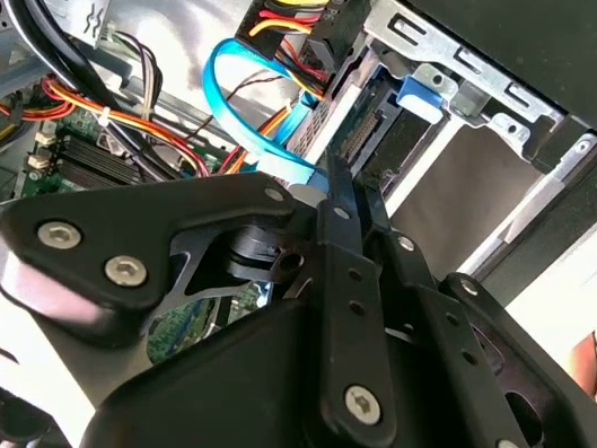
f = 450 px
- distance from camera to the spot at pixel (189, 63): 31.0 centimetres
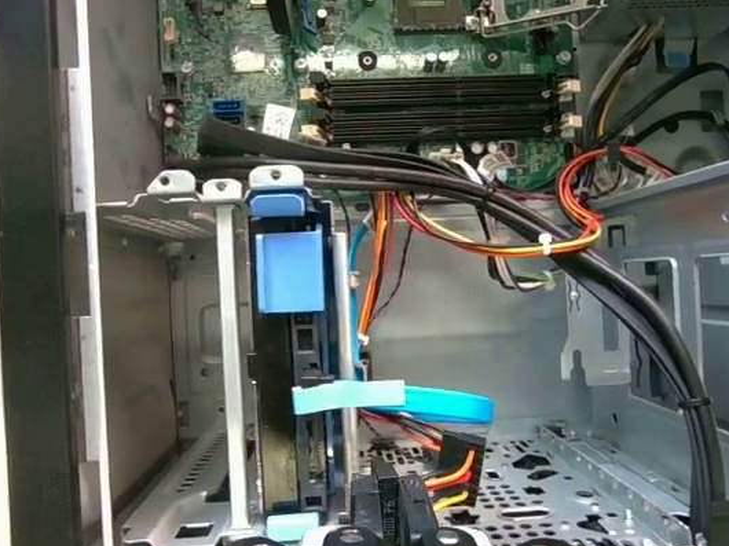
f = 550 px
- distance from camera to the spot at pixel (330, 365): 19.1 centimetres
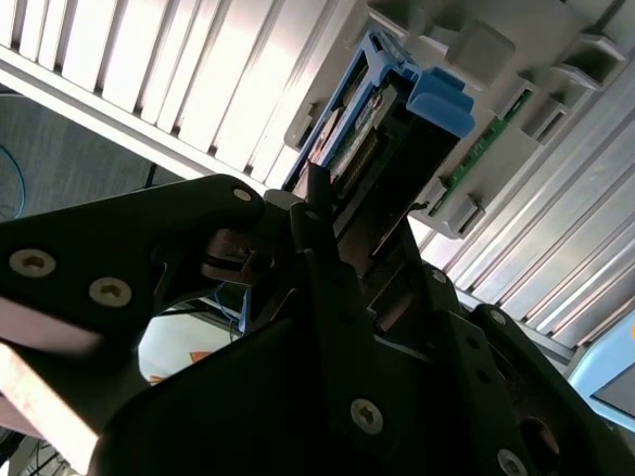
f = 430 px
- distance from camera to the spot at pixel (221, 421): 6.3 centimetres
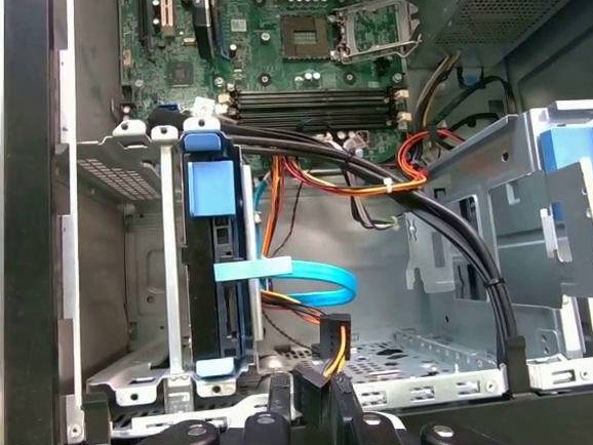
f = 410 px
- distance from camera to the drive cage at pixel (169, 289): 18.7 centimetres
